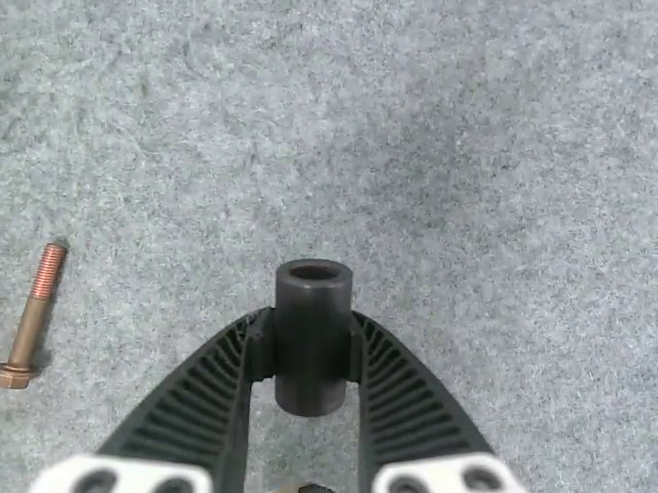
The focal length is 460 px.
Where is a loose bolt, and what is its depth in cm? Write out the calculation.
Pixel: (34, 318)
Edges: (11, 388), (66, 245)
Span in the image = √((66 - 11)² + (388 - 245)²) = 153 px
Actual span ≈ 7.6 cm
Distance from the camera = focal length · actual span / span in the image = 460 · 7.6 / 153 = 22.8 cm
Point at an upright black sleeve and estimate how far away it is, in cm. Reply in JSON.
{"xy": [313, 334], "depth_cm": 12.1}
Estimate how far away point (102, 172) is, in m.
0.255
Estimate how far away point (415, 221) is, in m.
0.265
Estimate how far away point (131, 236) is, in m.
0.254
